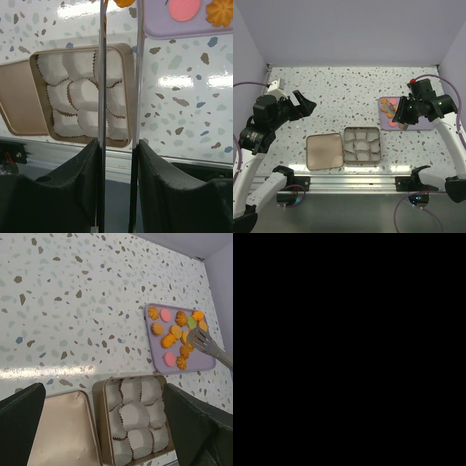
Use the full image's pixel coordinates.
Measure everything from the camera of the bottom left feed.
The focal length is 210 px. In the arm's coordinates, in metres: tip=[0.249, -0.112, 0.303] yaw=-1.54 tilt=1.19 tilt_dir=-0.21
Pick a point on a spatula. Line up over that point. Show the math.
Spatula: pixel (200, 341)
Where the gripper would land: (28, 402)
Error right in the picture: about 0.322 m
Error up in the picture: about 0.136 m
Picture right, in the arm's axes = (cos(yaw), sin(yaw)) = (cos(-1.54), sin(-1.54)) = (0.031, -1.000)
Picture up, in the arm's axes = (-sin(yaw), cos(yaw)) = (1.000, 0.031)
Move = error right * picture right + error up * picture up = 0.322 * (0.031, -1.000) + 0.136 * (1.000, 0.031) = (0.146, -0.318) m
New position = tip + move = (0.249, -0.112) + (0.146, -0.318) = (0.395, -0.430) m
Distance to move = sqrt(0.146^2 + (-0.318)^2) = 0.350 m
Lined up already (within 0.02 m)? 0.350 >= 0.02, so no
